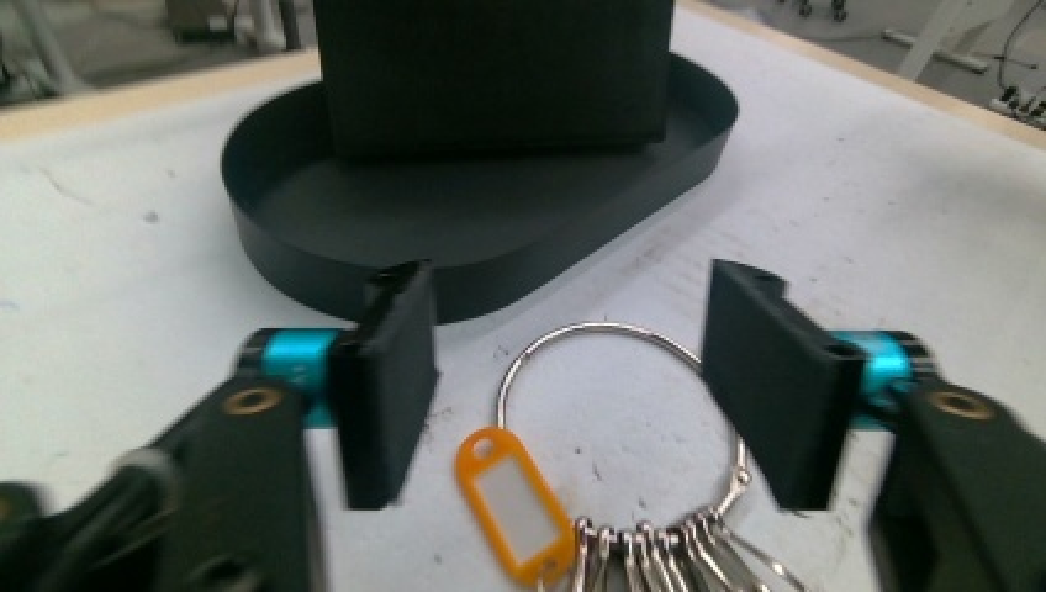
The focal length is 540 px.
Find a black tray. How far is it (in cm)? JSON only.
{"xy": [499, 215], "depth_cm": 26.0}
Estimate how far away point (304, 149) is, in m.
0.274
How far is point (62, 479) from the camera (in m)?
0.151
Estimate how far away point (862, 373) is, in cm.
7.1
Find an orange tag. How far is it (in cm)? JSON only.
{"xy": [521, 514], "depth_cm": 15.9}
